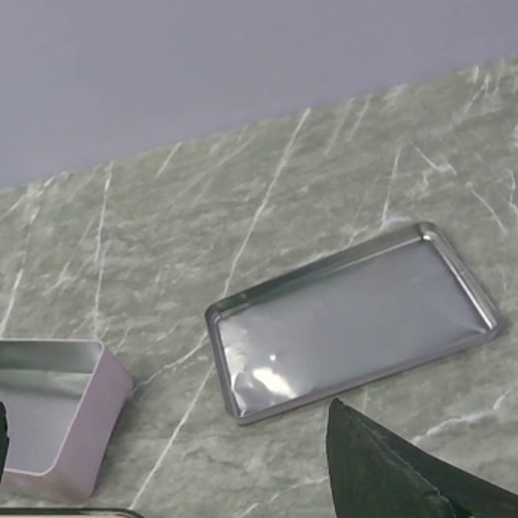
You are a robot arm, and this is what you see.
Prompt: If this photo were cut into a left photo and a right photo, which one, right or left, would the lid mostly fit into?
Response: Right

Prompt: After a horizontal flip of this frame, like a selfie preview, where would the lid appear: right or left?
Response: Left

